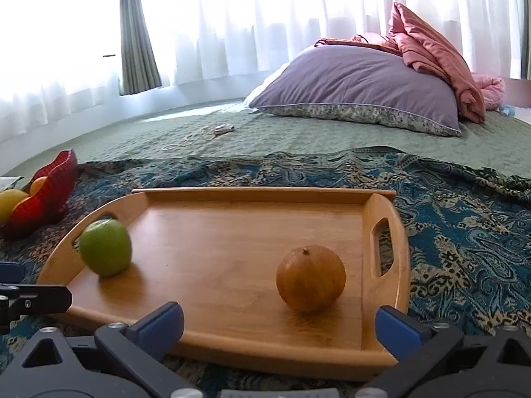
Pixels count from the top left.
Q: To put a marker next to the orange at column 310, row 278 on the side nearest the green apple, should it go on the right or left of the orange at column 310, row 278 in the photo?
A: Left.
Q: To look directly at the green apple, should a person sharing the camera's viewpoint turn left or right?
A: Left.
